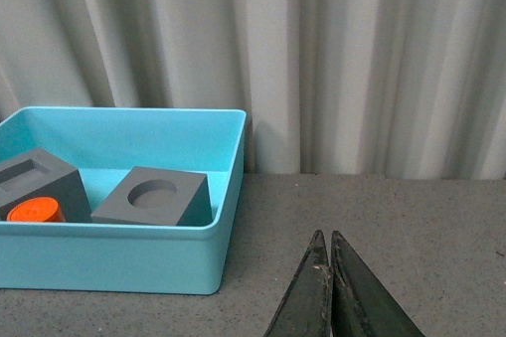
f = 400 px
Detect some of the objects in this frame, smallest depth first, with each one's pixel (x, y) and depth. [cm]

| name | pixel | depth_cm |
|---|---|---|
| orange cylinder | [38, 209] | 39.4 |
| gray block | [146, 196] | 43.4 |

